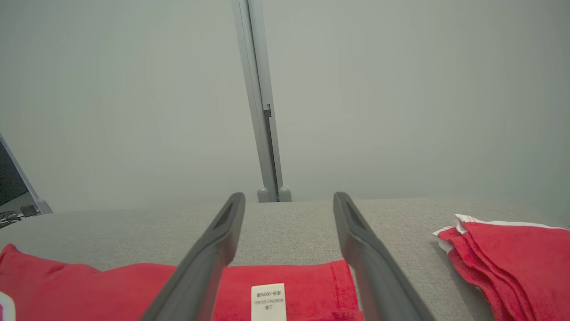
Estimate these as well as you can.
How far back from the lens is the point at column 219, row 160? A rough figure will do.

It's about 70 cm away.

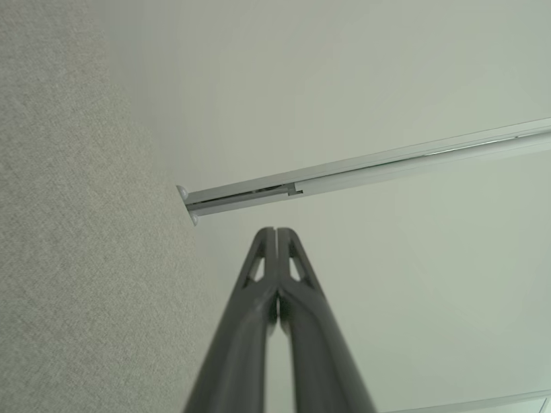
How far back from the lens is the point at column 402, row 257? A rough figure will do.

It's about 86 cm away.

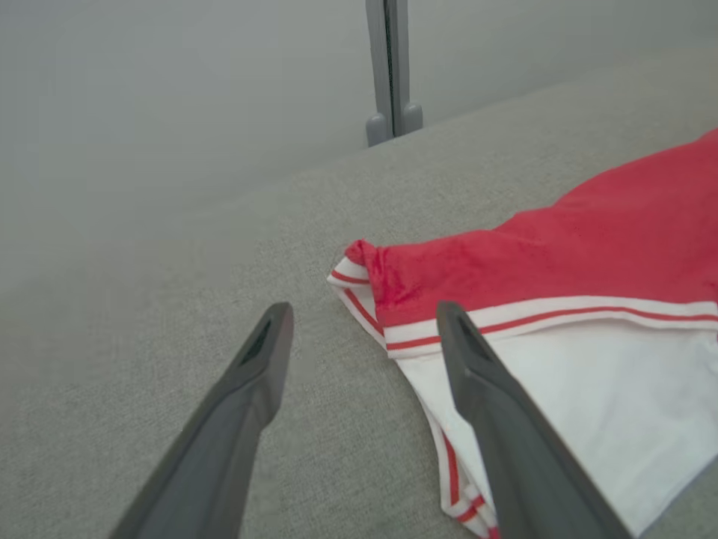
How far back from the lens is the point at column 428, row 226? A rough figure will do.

It's about 26 cm away.

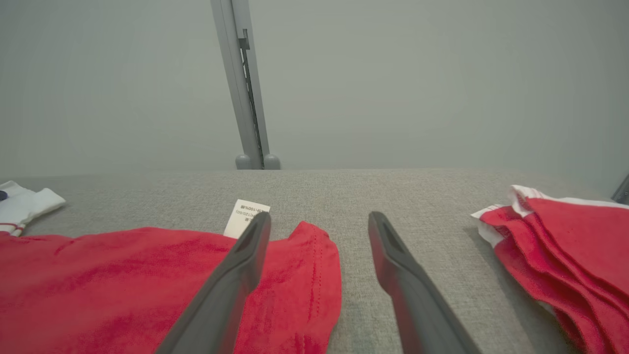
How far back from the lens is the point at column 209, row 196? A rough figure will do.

It's about 24 cm away.

